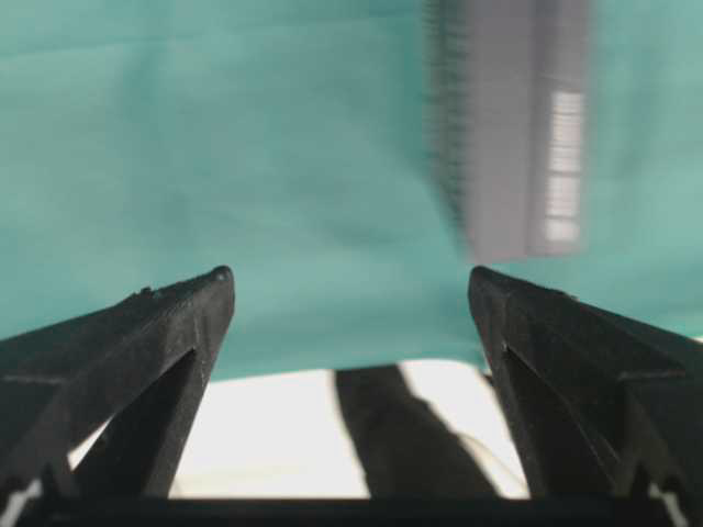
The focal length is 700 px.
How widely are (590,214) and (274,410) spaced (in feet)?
0.82

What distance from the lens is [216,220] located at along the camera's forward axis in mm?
423

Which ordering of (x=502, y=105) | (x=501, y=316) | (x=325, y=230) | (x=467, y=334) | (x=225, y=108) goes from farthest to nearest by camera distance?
(x=467, y=334), (x=325, y=230), (x=225, y=108), (x=502, y=105), (x=501, y=316)

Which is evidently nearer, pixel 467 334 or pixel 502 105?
pixel 502 105

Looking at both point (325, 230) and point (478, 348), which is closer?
point (325, 230)

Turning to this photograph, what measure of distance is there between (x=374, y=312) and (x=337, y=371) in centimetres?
5.5

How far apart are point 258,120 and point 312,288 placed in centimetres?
11.7

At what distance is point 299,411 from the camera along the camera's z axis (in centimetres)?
50.2

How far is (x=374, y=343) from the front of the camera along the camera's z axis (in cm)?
48.0

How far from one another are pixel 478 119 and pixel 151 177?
0.20 m

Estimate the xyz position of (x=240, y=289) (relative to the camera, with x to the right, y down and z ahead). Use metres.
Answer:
(-0.072, 0.026, 0.449)

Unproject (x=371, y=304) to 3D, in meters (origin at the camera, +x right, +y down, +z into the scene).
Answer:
(0.012, 0.037, 0.464)

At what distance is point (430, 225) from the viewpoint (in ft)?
1.45

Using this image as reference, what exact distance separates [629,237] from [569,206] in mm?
151

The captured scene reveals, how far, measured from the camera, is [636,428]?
0.296 feet

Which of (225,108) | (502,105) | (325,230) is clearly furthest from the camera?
(325,230)

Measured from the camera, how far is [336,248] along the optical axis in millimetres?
441

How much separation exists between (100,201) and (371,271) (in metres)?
0.17

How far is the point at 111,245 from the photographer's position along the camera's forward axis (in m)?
0.42

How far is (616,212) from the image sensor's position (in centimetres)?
45.0

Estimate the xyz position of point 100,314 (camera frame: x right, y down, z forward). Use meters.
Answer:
(-0.046, 0.012, 0.128)

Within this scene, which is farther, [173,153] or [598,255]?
[598,255]

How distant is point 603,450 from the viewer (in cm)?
12.5
